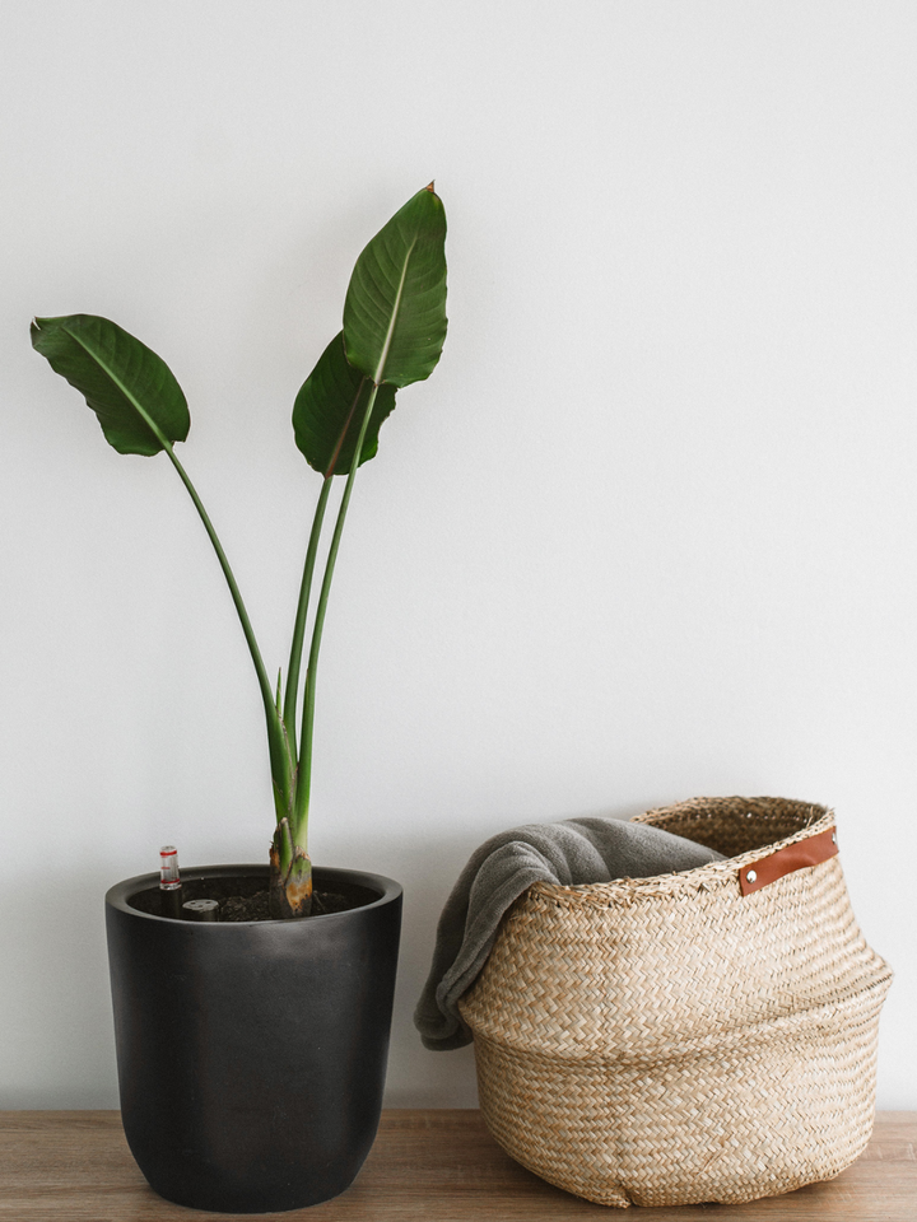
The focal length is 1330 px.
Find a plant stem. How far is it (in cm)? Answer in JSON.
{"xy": [315, 647], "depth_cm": 115.0}
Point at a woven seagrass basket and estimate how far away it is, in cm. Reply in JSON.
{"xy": [685, 1018], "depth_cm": 105.8}
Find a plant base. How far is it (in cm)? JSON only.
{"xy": [251, 1044], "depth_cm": 107.6}
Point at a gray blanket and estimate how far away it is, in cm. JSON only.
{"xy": [511, 880], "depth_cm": 110.1}
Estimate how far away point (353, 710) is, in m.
1.309
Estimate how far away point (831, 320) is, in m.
1.313
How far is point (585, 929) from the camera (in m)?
1.069
